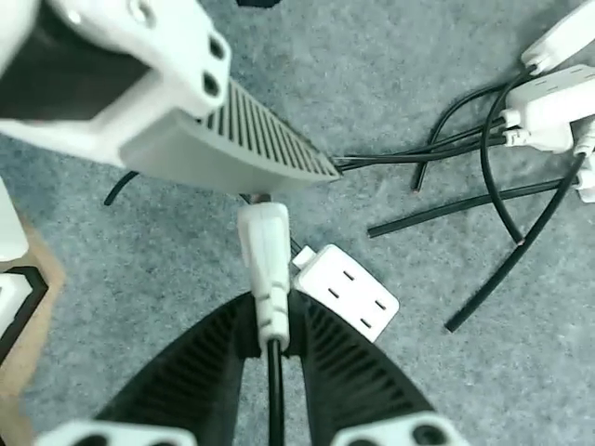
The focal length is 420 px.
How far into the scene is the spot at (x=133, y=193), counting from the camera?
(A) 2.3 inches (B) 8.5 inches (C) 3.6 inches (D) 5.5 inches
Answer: (B)
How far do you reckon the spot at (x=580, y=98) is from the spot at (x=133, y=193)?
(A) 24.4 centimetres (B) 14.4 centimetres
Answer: (A)
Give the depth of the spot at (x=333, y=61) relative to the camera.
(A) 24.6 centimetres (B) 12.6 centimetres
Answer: (A)
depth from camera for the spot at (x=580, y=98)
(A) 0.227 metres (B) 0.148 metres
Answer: (A)
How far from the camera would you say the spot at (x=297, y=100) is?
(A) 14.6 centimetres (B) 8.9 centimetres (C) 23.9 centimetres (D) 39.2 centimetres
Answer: (C)
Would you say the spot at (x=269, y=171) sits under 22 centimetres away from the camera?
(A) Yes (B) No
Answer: (A)
